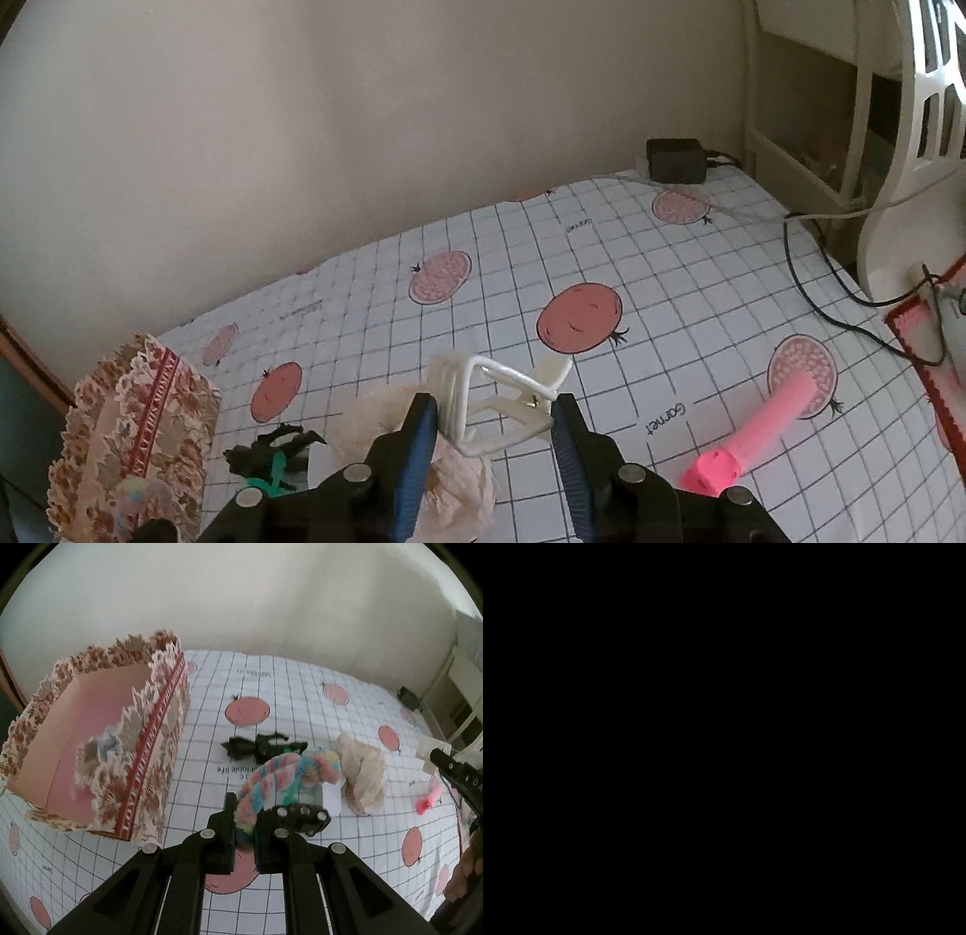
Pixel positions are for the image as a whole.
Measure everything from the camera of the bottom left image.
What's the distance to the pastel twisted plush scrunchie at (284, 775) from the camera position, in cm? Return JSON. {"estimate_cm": 9}
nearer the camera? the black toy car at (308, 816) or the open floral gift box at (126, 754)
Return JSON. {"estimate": "open floral gift box"}
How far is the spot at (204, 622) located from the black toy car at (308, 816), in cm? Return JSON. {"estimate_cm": 47}
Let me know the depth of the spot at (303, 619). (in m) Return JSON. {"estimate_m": 0.35}
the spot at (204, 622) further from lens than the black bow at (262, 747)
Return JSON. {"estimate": true}
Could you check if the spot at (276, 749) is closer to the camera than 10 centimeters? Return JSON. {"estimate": false}
